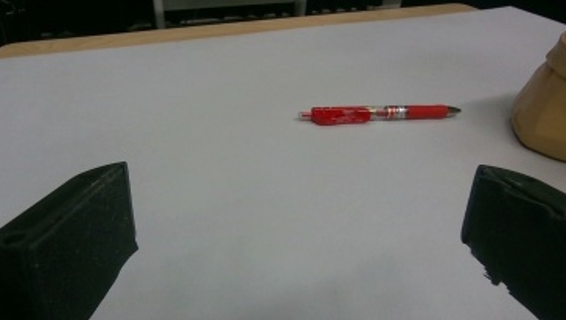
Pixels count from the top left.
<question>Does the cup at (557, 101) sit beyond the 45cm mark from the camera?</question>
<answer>no</answer>
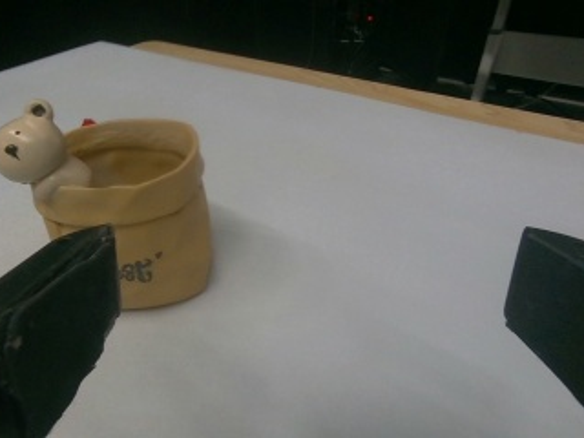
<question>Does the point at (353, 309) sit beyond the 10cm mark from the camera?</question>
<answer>yes</answer>
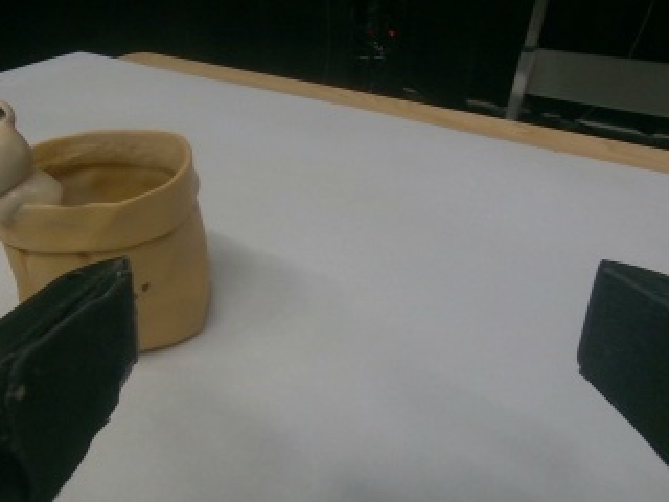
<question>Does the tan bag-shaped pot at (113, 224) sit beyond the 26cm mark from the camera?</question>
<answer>no</answer>
